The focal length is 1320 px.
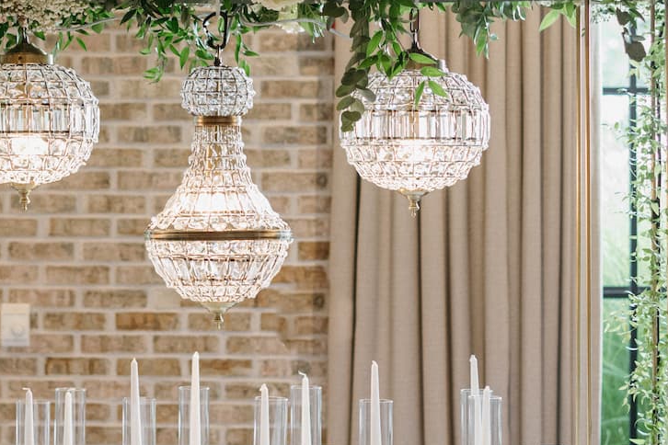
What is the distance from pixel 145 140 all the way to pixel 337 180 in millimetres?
549

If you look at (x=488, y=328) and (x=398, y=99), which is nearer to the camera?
(x=398, y=99)

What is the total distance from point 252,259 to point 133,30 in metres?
1.54

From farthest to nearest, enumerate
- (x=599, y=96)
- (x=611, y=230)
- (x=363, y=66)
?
(x=611, y=230), (x=599, y=96), (x=363, y=66)

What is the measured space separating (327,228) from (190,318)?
46 cm

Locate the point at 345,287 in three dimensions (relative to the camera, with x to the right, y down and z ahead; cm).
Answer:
(3, 18, 373)

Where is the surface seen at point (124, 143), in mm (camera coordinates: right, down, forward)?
(-587, -221, 3661)

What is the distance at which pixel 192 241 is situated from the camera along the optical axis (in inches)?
87.1

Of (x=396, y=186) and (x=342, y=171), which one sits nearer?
(x=396, y=186)

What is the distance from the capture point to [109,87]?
3.65 meters

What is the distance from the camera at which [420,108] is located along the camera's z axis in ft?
7.40

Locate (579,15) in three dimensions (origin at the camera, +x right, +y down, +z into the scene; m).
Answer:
(0.45, -0.38, 2.48)

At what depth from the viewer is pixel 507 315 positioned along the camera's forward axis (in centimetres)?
379

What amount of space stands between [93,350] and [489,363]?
111cm

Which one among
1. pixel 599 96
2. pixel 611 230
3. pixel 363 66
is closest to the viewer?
pixel 363 66

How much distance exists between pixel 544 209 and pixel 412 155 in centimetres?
162

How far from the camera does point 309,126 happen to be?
3.71m

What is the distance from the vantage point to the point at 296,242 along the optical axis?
3706 millimetres

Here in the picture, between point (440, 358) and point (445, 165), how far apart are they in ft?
5.13

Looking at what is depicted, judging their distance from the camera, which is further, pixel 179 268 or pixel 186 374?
pixel 186 374

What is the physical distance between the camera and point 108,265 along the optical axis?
3681 millimetres

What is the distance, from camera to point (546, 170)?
3808mm

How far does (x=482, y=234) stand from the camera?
382cm
